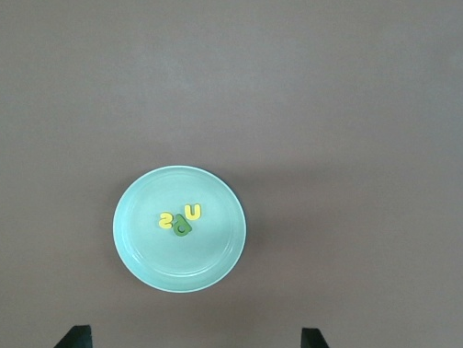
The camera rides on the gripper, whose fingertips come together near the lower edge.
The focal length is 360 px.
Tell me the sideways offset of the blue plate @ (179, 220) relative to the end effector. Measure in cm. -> Left: 5.4 cm
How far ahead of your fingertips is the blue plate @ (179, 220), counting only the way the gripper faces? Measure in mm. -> 389 mm
